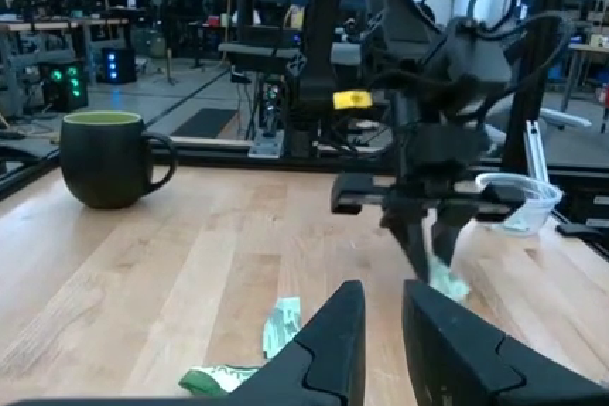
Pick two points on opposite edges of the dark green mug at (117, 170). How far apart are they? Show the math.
True size: about 12.0 cm
Edge pixels: (117, 112), (117, 208)
Size in pixels = 208 - 112 = 96 px
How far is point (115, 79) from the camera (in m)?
4.336
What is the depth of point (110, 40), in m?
4.331
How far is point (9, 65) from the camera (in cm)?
346.6
